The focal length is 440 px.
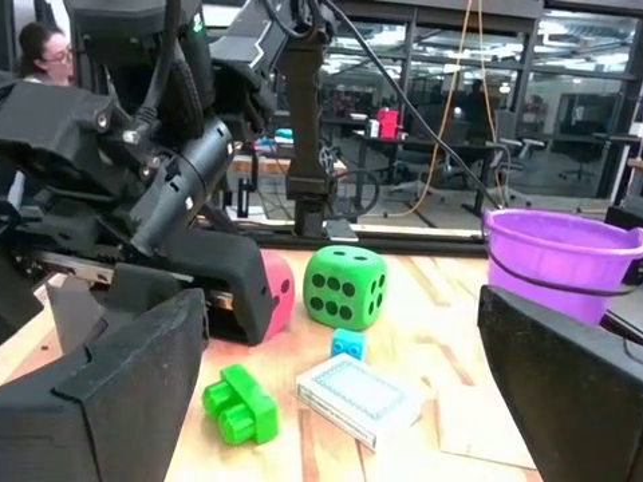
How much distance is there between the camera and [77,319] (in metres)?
0.387

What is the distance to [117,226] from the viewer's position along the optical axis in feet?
0.680

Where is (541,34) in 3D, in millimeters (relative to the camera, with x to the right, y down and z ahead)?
(2281, -2143, 4528)

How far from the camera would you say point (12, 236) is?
8.70 inches

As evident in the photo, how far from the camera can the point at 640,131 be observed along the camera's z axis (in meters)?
3.415

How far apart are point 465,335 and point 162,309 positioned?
48.5cm

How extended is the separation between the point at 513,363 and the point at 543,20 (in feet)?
17.864

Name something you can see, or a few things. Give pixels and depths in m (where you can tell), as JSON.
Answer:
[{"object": "red die", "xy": [279, 296]}, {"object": "green die", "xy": [346, 285], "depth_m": 0.487}, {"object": "card", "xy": [359, 392], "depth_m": 0.371}]

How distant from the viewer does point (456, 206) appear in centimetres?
441.3

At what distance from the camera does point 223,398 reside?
341mm

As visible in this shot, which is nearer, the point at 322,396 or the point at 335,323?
the point at 322,396

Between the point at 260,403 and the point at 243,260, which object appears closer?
the point at 243,260

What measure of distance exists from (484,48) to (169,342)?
16.750 feet

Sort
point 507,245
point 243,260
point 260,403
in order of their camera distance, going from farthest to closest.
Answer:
point 507,245 → point 260,403 → point 243,260

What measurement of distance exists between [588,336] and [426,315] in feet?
1.634

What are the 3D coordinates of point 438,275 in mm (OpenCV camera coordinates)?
(186, 54, 702)

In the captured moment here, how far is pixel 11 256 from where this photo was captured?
221 mm

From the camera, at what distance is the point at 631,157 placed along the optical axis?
11.233ft
